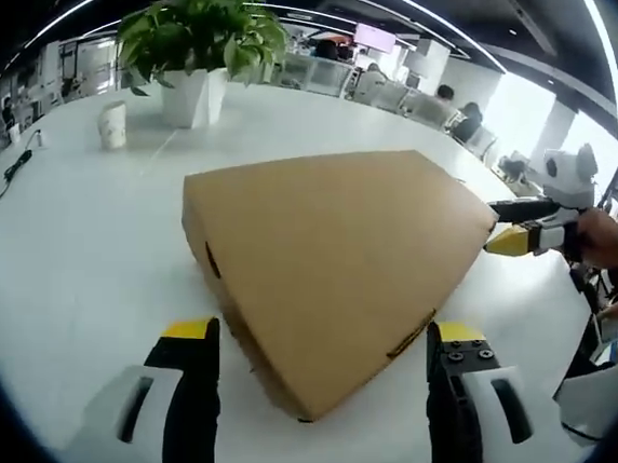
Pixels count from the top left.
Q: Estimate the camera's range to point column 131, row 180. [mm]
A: 249 mm
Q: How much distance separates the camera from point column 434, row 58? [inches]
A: 152.1 in
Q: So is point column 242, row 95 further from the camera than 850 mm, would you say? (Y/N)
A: N
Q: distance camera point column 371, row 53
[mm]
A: 2714 mm
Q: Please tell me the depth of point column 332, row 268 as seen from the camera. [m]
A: 0.109 m
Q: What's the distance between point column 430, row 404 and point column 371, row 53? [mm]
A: 4025 mm
